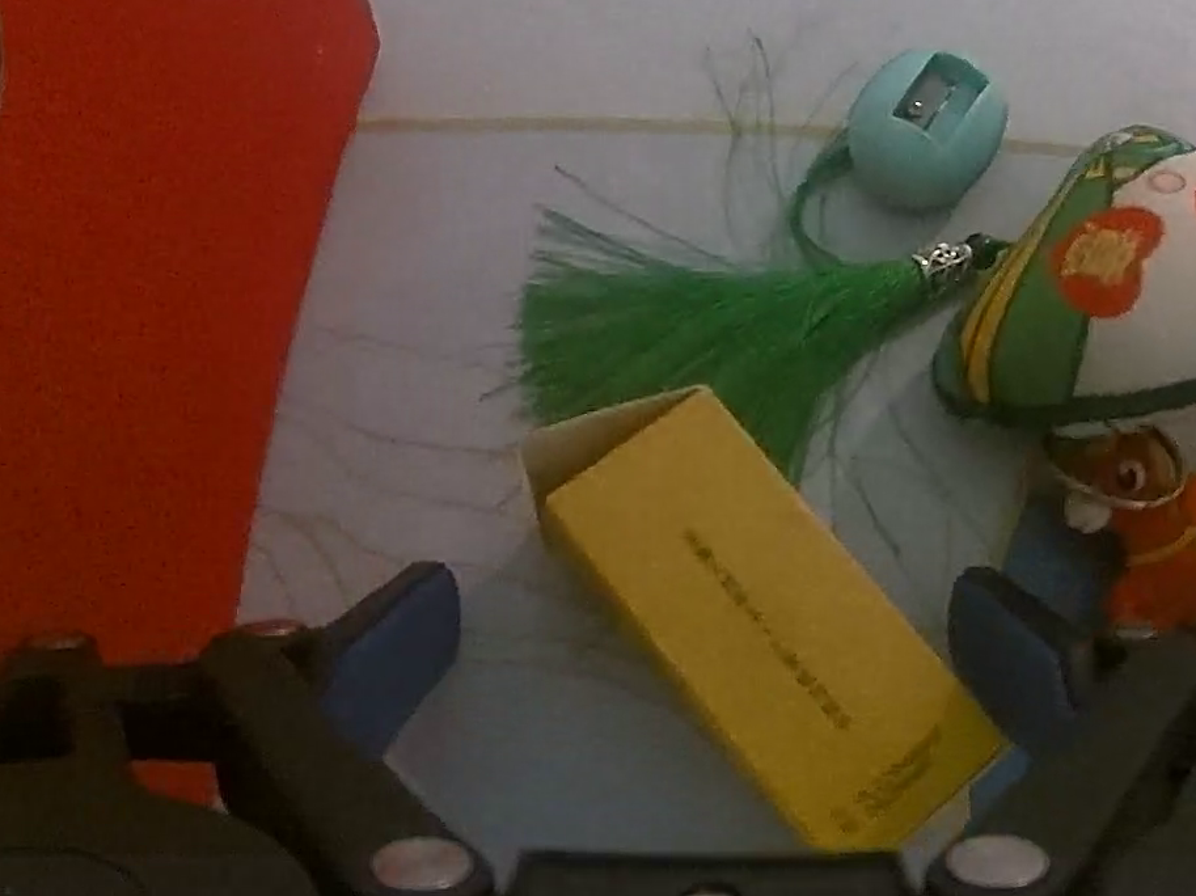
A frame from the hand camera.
Compared to 7 centimeters, is the box located at (664, 504) wider?
Answer:
no
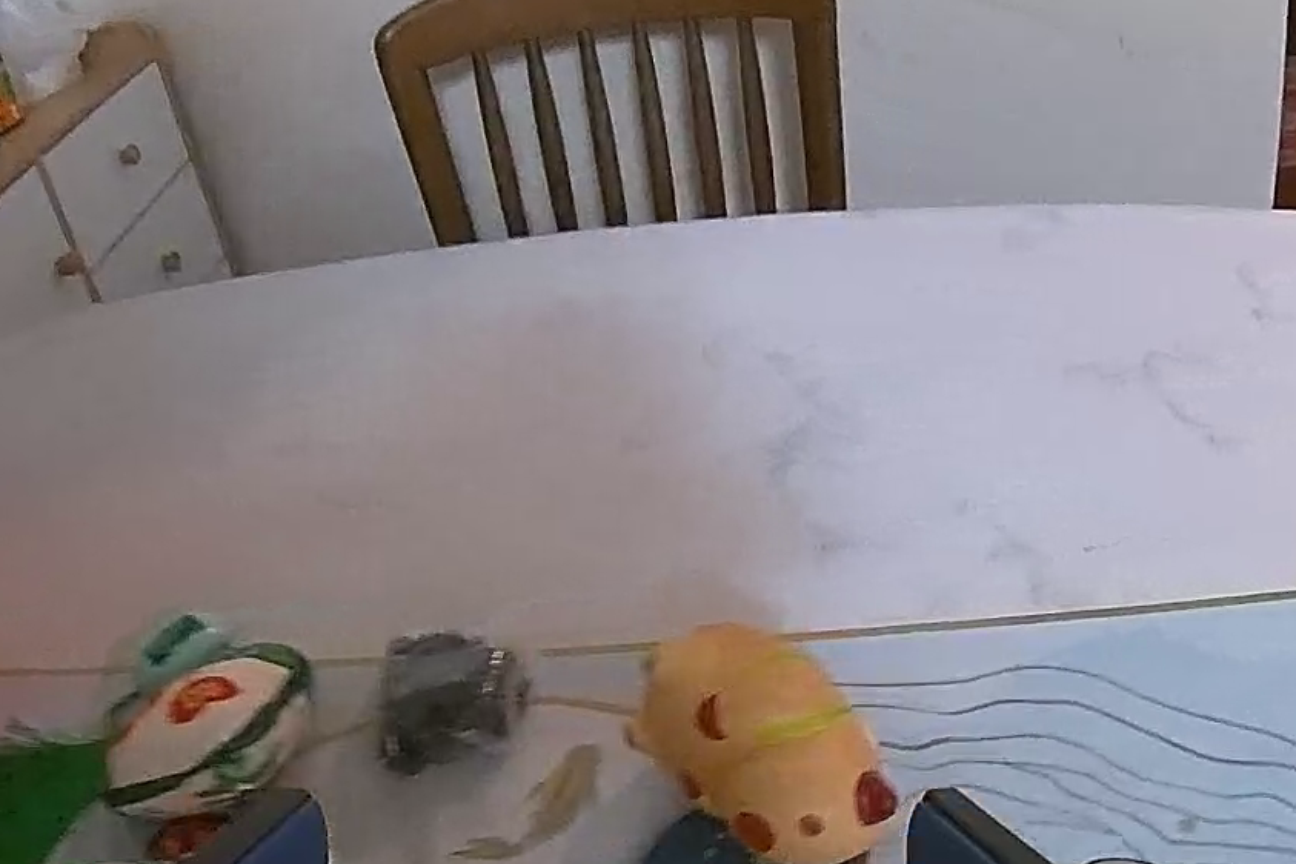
Compared to 11 centimeters, is the tan squishy toy located at (746, 718) wider?
Answer:
no
